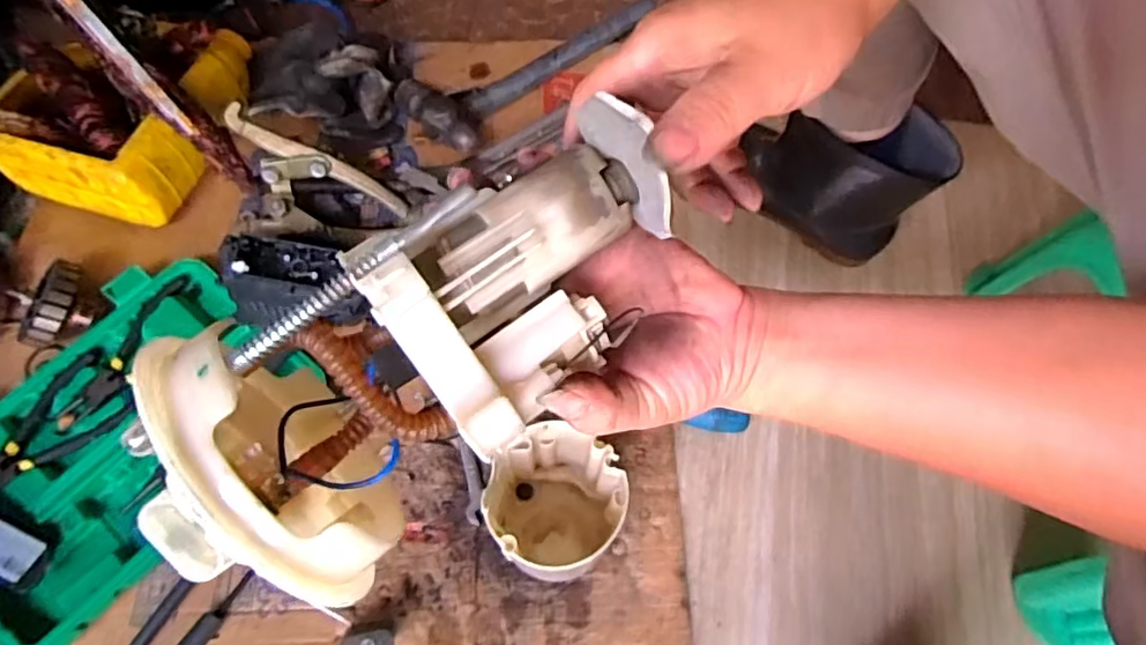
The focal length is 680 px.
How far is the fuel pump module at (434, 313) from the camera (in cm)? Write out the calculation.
Edge pixels: (139, 526), (671, 221)
Physical span ≈ 23.4 cm
Apparent span = √((671 - 139)² + (526 - 221)²) = 613 px
Distance = focal length · physical span / apparent span = 680 · 23.4 / 613 = 26.0 cm
